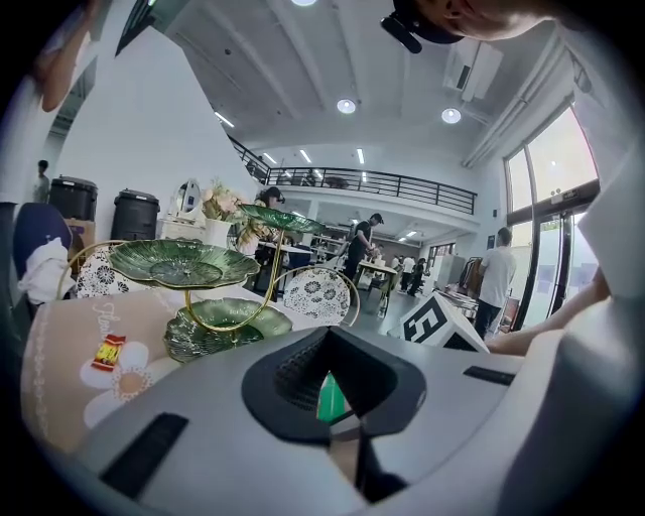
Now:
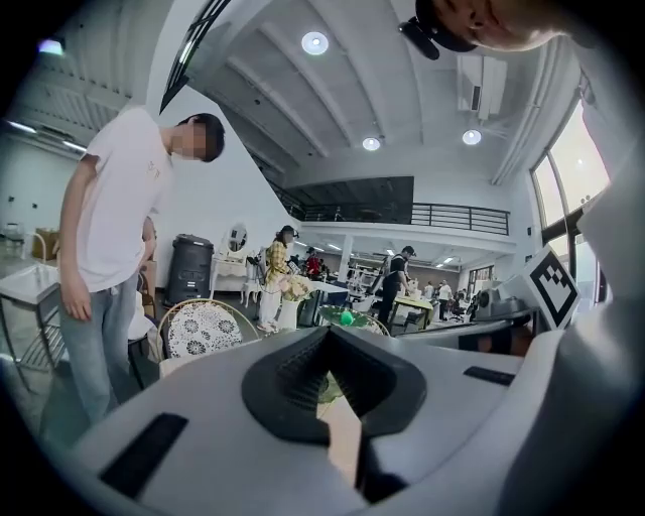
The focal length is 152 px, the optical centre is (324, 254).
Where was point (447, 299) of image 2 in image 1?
[410, 272]
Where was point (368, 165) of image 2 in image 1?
[340, 130]
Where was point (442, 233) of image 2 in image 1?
[410, 205]
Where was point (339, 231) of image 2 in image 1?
[304, 196]
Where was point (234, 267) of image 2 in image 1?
[184, 229]
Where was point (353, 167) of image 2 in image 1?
[324, 130]
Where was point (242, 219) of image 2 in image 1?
[195, 174]
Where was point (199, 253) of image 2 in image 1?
[142, 210]
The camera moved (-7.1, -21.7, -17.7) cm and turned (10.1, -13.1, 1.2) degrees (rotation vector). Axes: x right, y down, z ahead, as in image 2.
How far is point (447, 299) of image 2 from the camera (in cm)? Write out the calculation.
Match in image 1: (410, 272)
Lens distortion: too large to triangulate
Depth ≈ 447.5 cm
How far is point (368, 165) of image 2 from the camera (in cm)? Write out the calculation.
Match in image 1: (340, 130)
Lens distortion: too large to triangulate
Depth ≈ 475.8 cm
